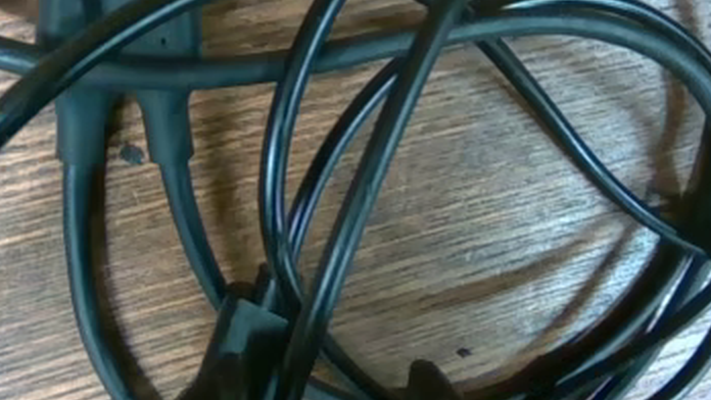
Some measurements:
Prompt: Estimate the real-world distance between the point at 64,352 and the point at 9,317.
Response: 1.1 centimeters

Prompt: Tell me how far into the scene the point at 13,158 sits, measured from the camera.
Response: 9.9 centimeters

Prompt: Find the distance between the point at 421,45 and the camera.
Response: 8.5 centimeters

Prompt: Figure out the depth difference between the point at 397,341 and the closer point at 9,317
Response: 2.2 centimeters

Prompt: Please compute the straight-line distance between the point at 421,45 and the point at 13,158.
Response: 6.4 centimeters

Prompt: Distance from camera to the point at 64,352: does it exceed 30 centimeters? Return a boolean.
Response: false

